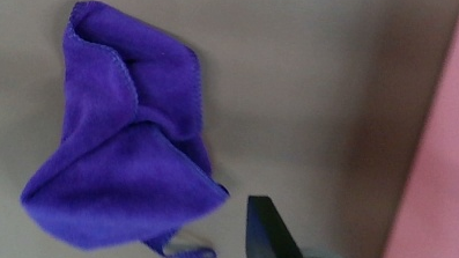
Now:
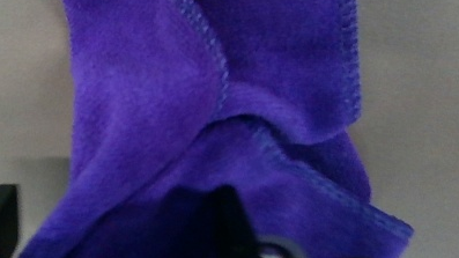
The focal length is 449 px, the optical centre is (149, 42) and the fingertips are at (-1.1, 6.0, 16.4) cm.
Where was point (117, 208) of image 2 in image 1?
[82, 157]
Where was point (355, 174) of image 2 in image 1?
[202, 159]
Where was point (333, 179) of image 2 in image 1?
[191, 159]
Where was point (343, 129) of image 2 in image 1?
[195, 135]
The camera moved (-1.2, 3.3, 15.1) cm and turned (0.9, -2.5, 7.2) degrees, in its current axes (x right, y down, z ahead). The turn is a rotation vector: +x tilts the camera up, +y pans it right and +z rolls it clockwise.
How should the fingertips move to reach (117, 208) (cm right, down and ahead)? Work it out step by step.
Same point in image 1: (82, 157)
Lens distortion: small
Corrected for the turn = (82, 157) rotated by (-0.9, 2.5, -7.2) degrees = (117, 170)
Disparity in y = 170 - 208 = -38 px
Pixels from centre = 170 - 42 = 128 px
Depth = (focal length * move down - pixels from centre * move ahead) / disparity = (449 * 3.3 - 128 * 15.1) / (-38) = (1481.7 - 1932.8) / (-38) = -451.1 / (-38) = 11.9 cm
Right of the camera = (x - centre x) * depth / focal length = (117 - 149) * 11.9 / 449 = -0.8 cm
Down from the camera = (y - centre y) * depth / focal length = (208 - 42) * 11.9 / 449 = 4.4 cm
From the fingertips = (right, down, depth) - fingertips = (-0.8, 4.4, 11.9) - (-1.1, 6.0, 16.4) = (0.3, -1.6, -4.5) cm
Between the fingers? no
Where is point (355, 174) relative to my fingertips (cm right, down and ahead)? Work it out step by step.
Same point in image 1: (202, 159)
Lens distortion: small
Corrected for the turn = (202, 159) rotated by (-0.9, 2.5, -7.2) degrees = (237, 158)
Disparity in x = 237 - 355 = -118 px
Pixels from centre = 237 - 149 = 88 px
Depth = (focal length * move right - pixels from centre * move ahead) / disparity = (449 * (-1.2) - 88 * 15.1) / (-118) = (-538.8 - 1328.8) / (-118) = -1867.6 / (-118) = 15.8 cm
Right of the camera = (x - centre x) * depth / focal length = (355 - 149) * 15.8 / 449 = 7.2 cm
Down from the camera = (y - centre y) * depth / focal length = (174 - 42) * 15.8 / 449 = 4.6 cm
From the fingertips = (right, down, depth) - fingertips = (7.2, 4.6, 15.8) - (-1.1, 6.0, 16.4) = (8.3, -1.4, -0.6) cm
Between the fingers? no
